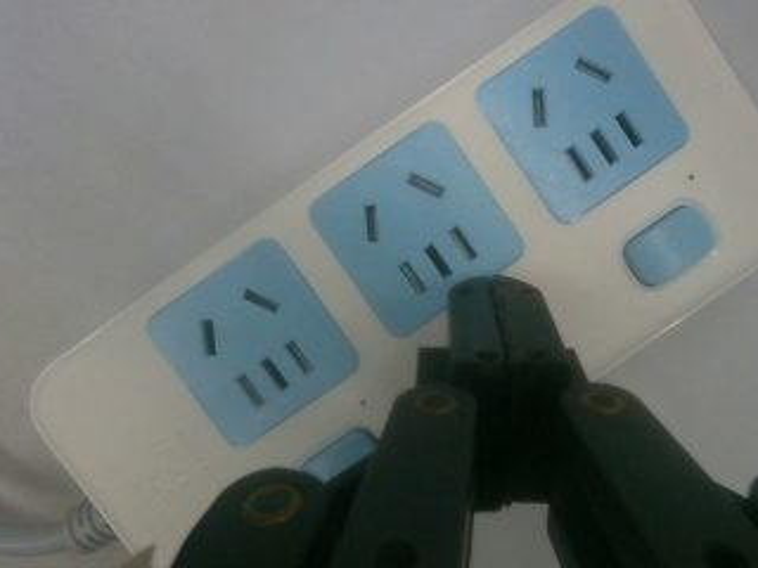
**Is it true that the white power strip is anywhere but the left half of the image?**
yes

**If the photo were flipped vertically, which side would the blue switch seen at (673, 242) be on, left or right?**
right

